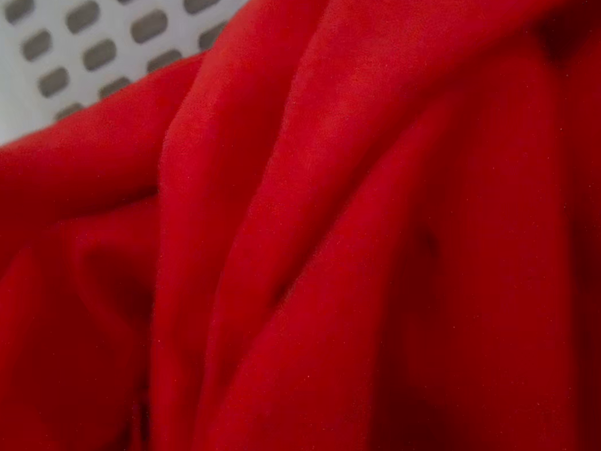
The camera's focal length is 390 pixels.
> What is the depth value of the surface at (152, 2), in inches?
It's 3.9 in away.
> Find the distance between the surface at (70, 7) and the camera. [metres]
That's 0.104 m.
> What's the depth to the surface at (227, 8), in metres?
Depth: 0.102 m.
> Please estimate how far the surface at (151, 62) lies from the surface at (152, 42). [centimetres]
0.5 cm
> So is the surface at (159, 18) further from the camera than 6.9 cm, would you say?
Yes
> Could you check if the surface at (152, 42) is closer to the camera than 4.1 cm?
No
